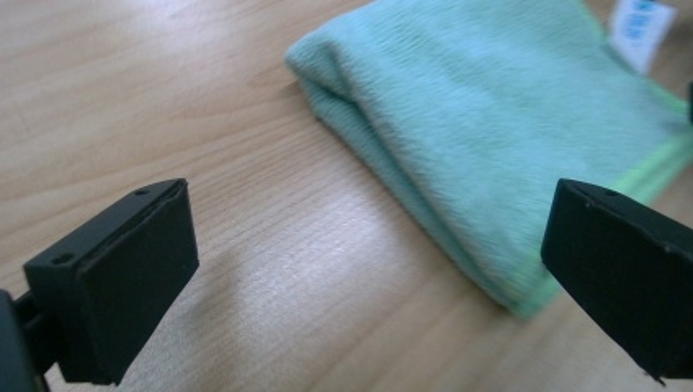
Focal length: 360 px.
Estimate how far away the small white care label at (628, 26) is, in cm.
14.4
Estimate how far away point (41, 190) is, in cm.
12.0
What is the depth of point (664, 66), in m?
0.18
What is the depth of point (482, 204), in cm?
11.4
